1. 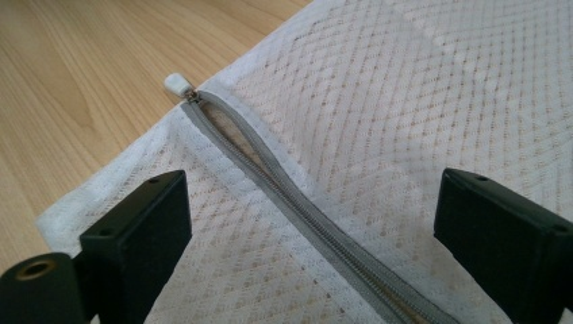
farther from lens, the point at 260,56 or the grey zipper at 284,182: The point at 260,56
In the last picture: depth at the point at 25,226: 12.7 cm
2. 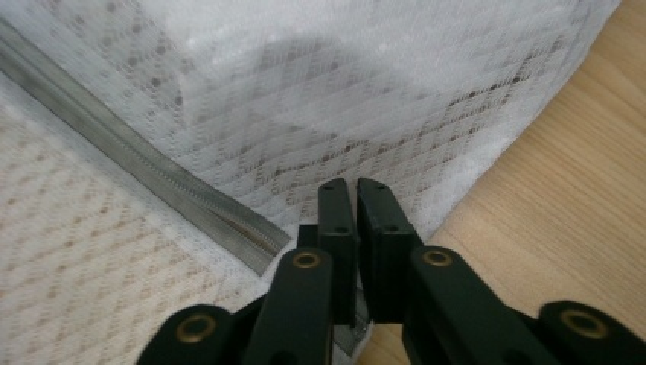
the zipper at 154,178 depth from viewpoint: 10.6 cm
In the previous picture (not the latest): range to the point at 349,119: 14.0 cm
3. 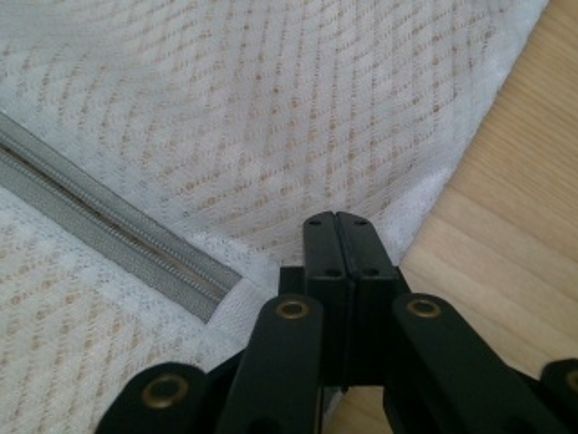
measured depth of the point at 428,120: 15.2 cm
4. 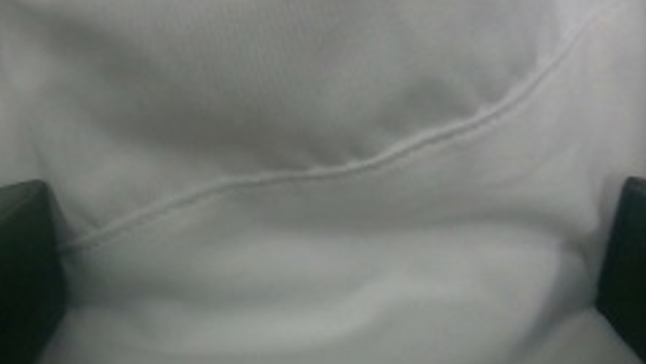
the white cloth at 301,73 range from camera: 8.9 cm
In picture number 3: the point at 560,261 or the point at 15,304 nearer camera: The point at 15,304
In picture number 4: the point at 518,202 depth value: 9.0 cm
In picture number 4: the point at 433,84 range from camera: 9.0 cm
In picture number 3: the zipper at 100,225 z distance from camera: 12.1 cm
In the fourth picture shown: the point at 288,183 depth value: 8.9 cm
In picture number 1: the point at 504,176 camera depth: 12.7 cm
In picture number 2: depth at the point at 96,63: 12.3 cm
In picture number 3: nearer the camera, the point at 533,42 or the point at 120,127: The point at 120,127
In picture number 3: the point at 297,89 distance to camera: 14.6 cm
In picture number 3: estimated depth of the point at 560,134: 16.3 cm
